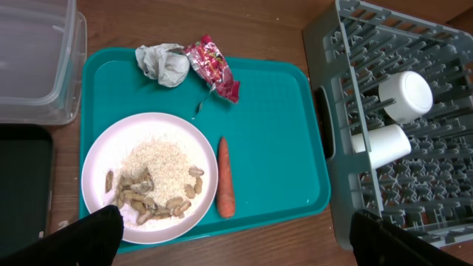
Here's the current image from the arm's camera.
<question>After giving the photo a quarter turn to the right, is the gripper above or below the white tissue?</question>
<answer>below</answer>
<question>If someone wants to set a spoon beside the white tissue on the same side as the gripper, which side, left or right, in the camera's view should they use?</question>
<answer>right</answer>
